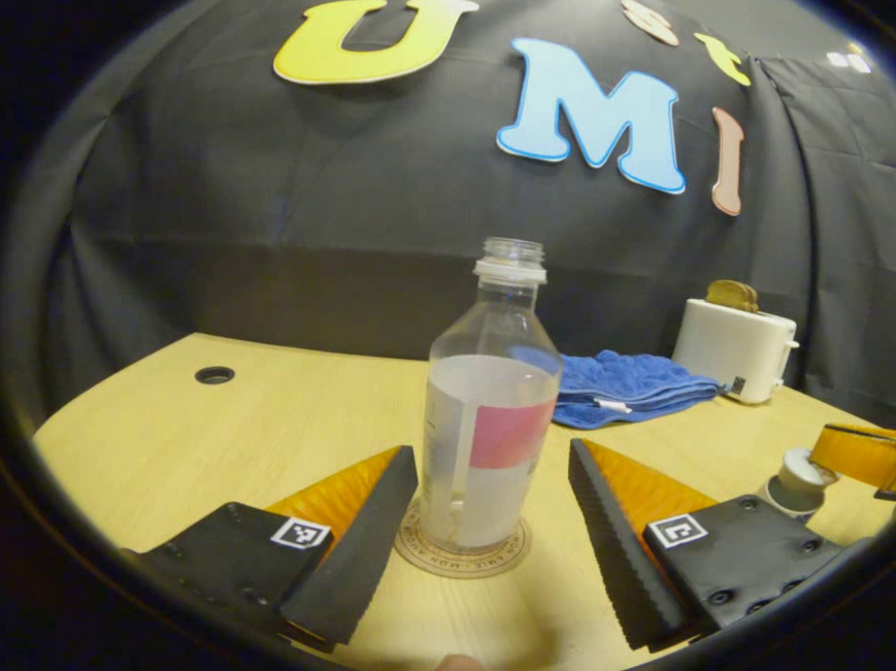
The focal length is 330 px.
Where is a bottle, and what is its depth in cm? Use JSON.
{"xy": [496, 363], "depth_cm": 12.0}
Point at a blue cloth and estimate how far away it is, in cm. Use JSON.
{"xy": [646, 389], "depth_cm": 41.4}
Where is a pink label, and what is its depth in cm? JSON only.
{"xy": [509, 427], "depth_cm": 11.9}
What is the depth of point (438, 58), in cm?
39.3
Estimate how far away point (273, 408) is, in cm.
28.2
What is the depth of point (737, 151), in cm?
56.8
